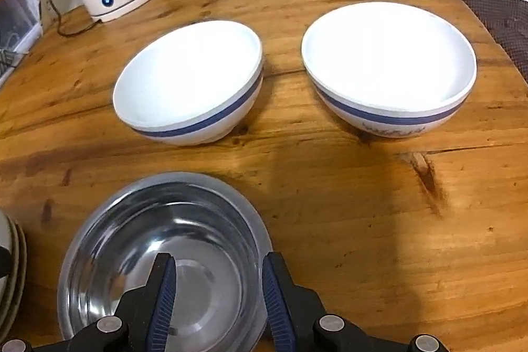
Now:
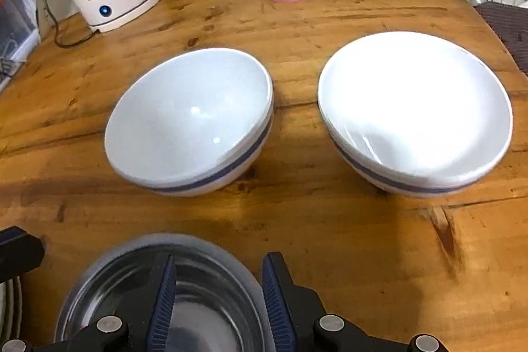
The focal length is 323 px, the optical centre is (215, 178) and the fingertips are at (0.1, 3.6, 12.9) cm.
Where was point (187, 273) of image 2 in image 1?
[187, 210]
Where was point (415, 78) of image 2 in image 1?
[391, 41]
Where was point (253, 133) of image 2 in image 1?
[245, 84]
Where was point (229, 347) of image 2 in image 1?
[227, 281]
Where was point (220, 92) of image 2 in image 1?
[216, 54]
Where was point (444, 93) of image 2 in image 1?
[417, 52]
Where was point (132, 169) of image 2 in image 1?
[136, 117]
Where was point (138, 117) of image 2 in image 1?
[142, 78]
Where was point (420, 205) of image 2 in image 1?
[401, 150]
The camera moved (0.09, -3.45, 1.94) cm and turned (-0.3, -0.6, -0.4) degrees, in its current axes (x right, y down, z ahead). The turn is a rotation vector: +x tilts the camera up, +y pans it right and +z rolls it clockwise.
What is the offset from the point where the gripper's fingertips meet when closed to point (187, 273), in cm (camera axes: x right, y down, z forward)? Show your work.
Match in image 1: (187, 210)
Lens distortion: small
Corrected for the turn = (187, 210) rotated by (0.3, 0.6, 0.4) degrees = (190, 208)
Disparity in y = 208 - 273 = -65 px
Pixels from centre = 208 - 178 = 30 px
Depth = (focal length × move down - pixels from centre × move ahead) / disparity = (323 × (-3.45) - 30 × 1.94) / (-65) = (-1114.35 - 58.2) / (-65) = -1172.55 / (-65) = 18.0 cm
Right of the camera ≈ -1.6 cm
Down from the camera ≈ 5.5 cm
Offset = (right, down, depth) - fingertips = (-1.6, 5.5, 18.0) - (0.1, 3.6, 12.9) = (-1.7, 1.9, 5.1) cm
Is that point where the fingertips would close? no
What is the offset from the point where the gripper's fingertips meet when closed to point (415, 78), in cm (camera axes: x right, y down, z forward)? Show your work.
Match in image 1: (391, 41)
Lens distortion: too large to triangulate
Estimated depth ≈ 16.8 cm
Right of the camera ≈ 12.6 cm
Down from the camera ≈ -6.3 cm
Offset = (right, down, depth) - fingertips = (12.6, -6.3, 16.8) - (0.1, 3.6, 12.9) = (12.5, -9.9, 3.9) cm
Is that point where the fingertips would close? no
